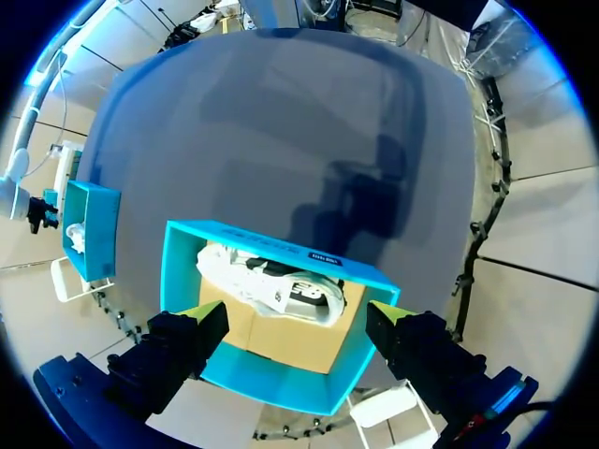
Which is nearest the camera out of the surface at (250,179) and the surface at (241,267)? The surface at (241,267).
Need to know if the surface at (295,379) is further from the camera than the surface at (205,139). No.
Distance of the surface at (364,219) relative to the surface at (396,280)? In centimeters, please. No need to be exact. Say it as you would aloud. Fifteen centimetres.
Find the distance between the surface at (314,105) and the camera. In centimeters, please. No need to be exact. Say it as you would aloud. Thirty-eight centimetres.
